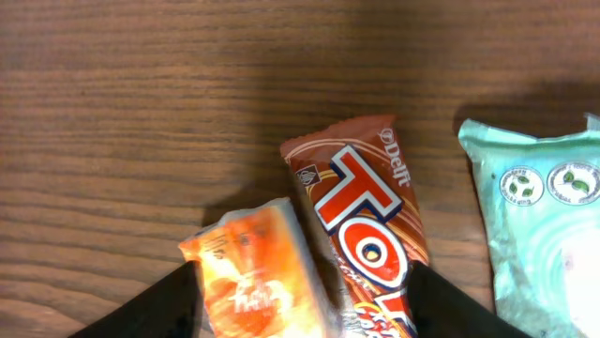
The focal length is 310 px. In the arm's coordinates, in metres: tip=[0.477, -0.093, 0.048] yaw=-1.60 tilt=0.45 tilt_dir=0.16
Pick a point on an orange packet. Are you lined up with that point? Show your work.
Orange packet: at (261, 286)
Going straight down, the gripper lands at: (305, 252)
Offset right in the picture ≈ -0.018 m
Offset up in the picture ≈ -0.015 m
Picture right, in the arm's axes = (cos(yaw), sin(yaw)) = (cos(-1.60), sin(-1.60)) = (-0.029, -1.000)
Picture up, in the arm's axes = (-sin(yaw), cos(yaw)) = (1.000, -0.029)
Move = offset right × picture right + offset up × picture up = -0.018 × (-0.029, -1.000) + (-0.015) × (1.000, -0.029) = (-0.014, 0.018) m
Target = tip + move = (0.477, -0.093) + (-0.014, 0.018) = (0.463, -0.075) m
Length of the move = √((-0.014)² + 0.018²) = 0.023 m
Lined up (within 0.02 m)? 0.023 ≥ 0.02, so no
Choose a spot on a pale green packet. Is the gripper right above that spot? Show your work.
Pale green packet: at (536, 174)
Going straight down, the gripper lands at: (305, 252)
Offset right in the picture ≈ 0.083 m
Offset up in the picture ≈ 0.033 m
Picture right, in the arm's axes = (cos(yaw), sin(yaw)) = (cos(-1.60), sin(-1.60)) = (-0.029, -1.000)
Picture up, in the arm's axes = (-sin(yaw), cos(yaw)) = (1.000, -0.029)
Move = offset right × picture right + offset up × picture up = 0.083 × (-0.029, -1.000) + 0.033 × (1.000, -0.029) = (0.031, -0.084) m
Target = tip + move = (0.477, -0.093) + (0.031, -0.084) = (0.508, -0.177) m
Length of the move = √(0.031² + (-0.084)²) = 0.090 m
Lined up (within 0.02 m)? 0.090 ≥ 0.02, so no
